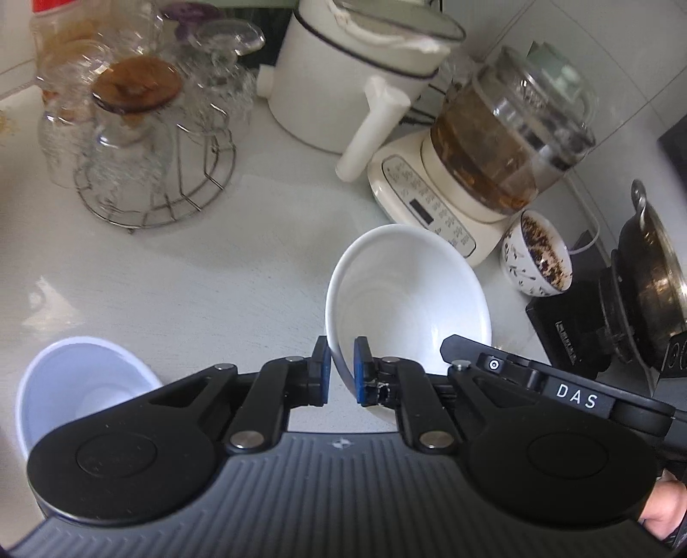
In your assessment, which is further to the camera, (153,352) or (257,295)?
(257,295)

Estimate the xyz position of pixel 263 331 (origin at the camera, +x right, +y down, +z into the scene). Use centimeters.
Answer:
(-6.3, 4.9, 24.9)

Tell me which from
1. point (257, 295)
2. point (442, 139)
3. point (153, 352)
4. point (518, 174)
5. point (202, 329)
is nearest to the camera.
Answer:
point (153, 352)

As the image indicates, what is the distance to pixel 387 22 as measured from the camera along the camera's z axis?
0.698 feet

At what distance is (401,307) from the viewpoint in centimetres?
21.0

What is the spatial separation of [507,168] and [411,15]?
183mm

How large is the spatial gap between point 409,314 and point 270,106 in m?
0.293

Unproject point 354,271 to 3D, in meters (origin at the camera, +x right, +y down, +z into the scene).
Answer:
(0.007, 0.001, 0.183)

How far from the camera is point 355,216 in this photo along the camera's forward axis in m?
0.335

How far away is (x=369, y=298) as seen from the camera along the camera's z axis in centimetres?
20.0

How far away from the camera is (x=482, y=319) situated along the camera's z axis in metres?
0.194

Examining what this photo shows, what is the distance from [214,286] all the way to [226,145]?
15.5 cm

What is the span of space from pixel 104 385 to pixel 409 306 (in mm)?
231

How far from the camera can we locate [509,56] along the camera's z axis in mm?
238

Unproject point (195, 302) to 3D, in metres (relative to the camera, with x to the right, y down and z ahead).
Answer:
(-0.117, 0.026, 0.235)

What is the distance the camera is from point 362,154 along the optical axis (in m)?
0.293

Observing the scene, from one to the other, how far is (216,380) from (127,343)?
0.562 feet

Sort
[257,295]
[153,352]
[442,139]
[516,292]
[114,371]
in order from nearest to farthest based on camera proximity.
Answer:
[114,371] → [153,352] → [257,295] → [442,139] → [516,292]

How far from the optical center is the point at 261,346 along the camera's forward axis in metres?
0.243

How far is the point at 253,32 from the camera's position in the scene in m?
0.201

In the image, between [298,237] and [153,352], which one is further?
[298,237]

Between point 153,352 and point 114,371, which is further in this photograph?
point 153,352
